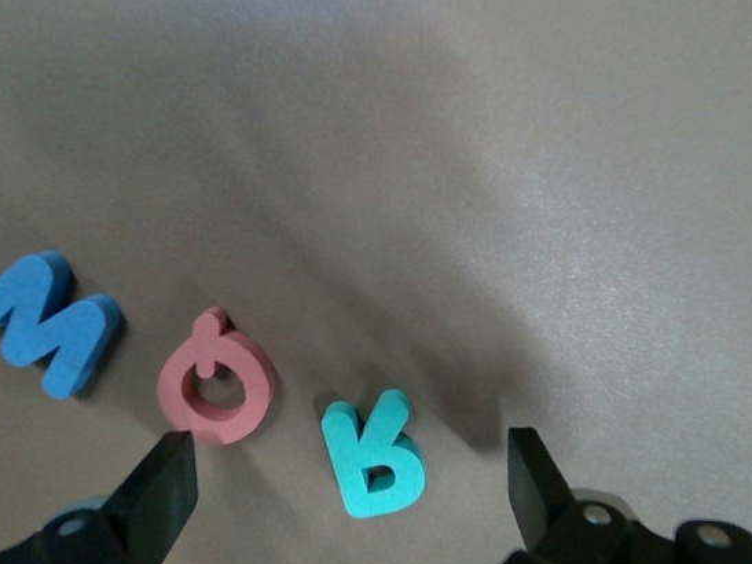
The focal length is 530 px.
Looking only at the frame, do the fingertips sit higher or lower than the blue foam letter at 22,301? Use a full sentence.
In the frame, the fingertips appear lower than the blue foam letter at 22,301.
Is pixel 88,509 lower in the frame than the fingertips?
Yes.
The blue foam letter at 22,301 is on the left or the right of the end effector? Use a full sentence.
With respect to the fingers, the blue foam letter at 22,301 is located on the left.
